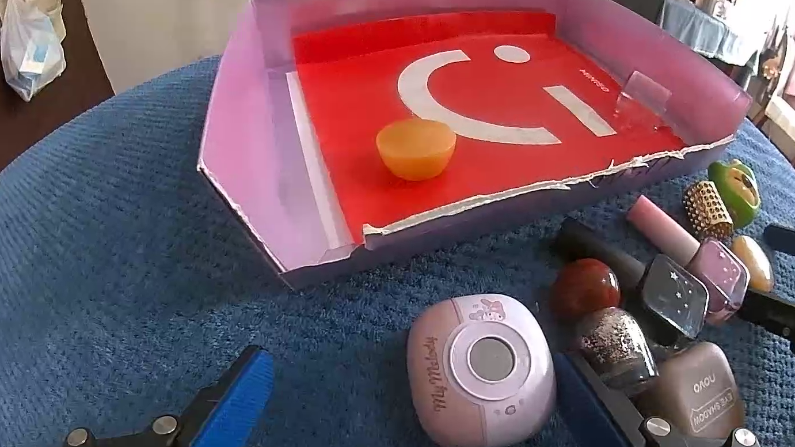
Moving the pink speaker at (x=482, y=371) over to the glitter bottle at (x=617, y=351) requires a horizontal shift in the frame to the right.
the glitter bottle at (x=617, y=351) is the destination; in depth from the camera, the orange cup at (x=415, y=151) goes closer
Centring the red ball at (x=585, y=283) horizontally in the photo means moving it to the left.
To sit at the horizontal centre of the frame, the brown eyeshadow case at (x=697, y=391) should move left.
